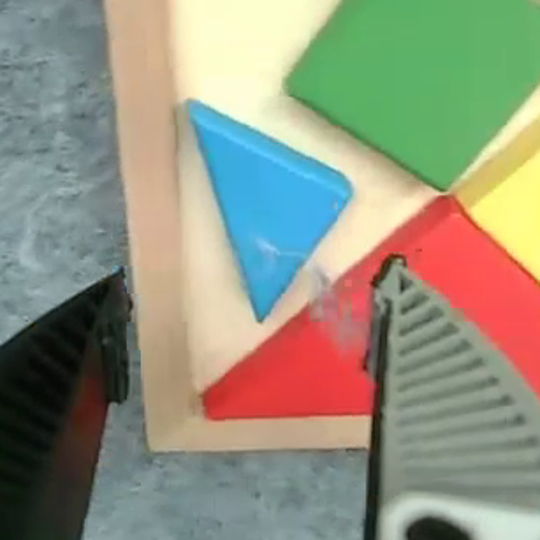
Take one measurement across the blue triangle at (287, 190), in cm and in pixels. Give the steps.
Actual size ~ 2.3 cm
Edge pixels: (220, 213), (340, 173)
Size in pixels = sqrt((340 - 220)**2 + (213 - 173)**2) = 126 px
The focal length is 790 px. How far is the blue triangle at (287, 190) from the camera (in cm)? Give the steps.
Distance = focal length * actual size / size in pixels = 790 * 2.3 / 126 = 14.4 cm
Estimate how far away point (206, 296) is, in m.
0.16
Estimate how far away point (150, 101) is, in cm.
14.0
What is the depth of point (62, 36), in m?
0.14
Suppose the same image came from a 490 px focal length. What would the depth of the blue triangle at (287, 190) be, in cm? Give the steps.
Distance = focal length * actual size / size in pixels = 490 * 2.3 / 126 = 8.9 cm
